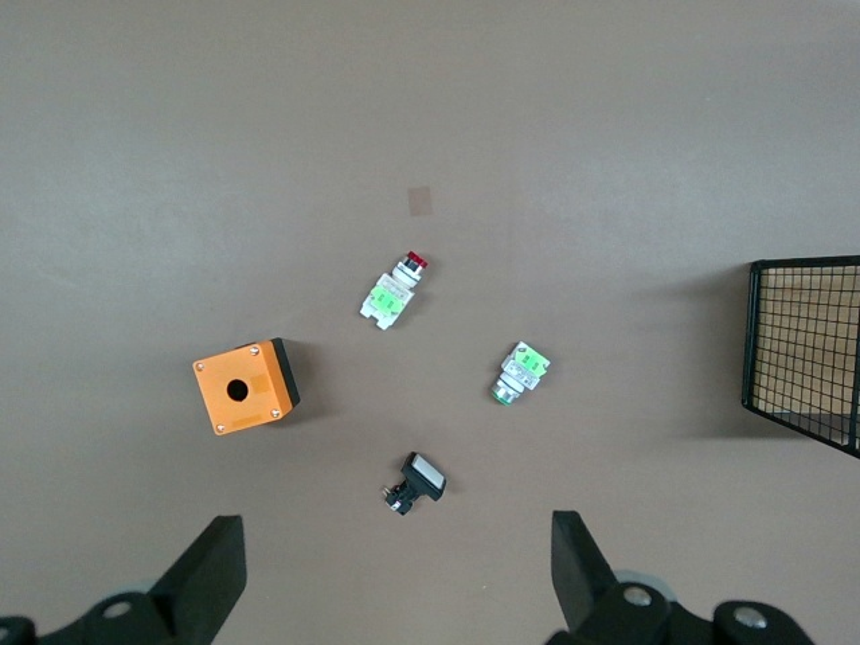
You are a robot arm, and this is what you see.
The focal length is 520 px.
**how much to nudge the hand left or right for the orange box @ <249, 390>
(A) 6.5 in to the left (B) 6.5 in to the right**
(A) 6.5 in to the left

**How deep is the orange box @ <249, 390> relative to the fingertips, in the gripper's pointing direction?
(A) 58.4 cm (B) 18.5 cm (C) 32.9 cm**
(C) 32.9 cm

